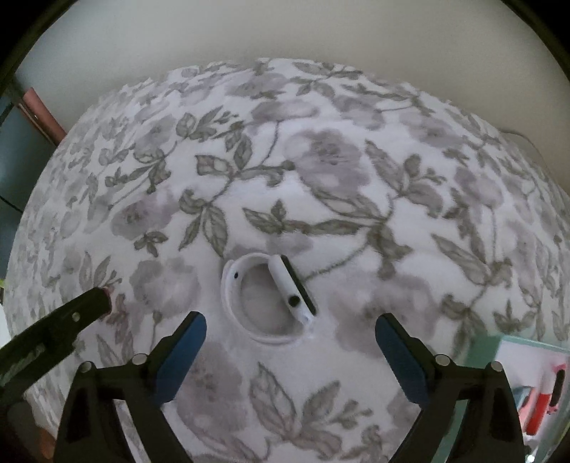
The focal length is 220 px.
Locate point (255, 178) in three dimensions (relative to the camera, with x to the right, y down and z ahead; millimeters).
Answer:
(-25, -55, 159)

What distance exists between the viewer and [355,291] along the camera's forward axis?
0.128 m

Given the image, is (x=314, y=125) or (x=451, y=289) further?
(x=314, y=125)

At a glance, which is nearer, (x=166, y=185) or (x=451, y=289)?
(x=451, y=289)

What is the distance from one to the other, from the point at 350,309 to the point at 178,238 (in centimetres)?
13.0

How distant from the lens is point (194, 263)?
14.3 cm

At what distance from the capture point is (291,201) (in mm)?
150

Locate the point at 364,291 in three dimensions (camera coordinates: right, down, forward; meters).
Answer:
(0.046, 0.025, 0.127)

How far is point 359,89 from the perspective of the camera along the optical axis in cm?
19.1

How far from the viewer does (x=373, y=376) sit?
11.1 centimetres

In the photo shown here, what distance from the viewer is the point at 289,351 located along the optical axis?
121 mm

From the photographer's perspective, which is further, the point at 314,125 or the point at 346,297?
the point at 314,125

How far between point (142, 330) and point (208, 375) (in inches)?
2.46

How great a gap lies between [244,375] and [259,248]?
0.082 meters

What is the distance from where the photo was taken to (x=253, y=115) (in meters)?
0.186

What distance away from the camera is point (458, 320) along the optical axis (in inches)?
4.49

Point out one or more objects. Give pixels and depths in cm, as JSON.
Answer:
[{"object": "white smartwatch", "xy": [269, 301], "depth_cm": 13.1}]

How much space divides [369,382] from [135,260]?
19.3cm
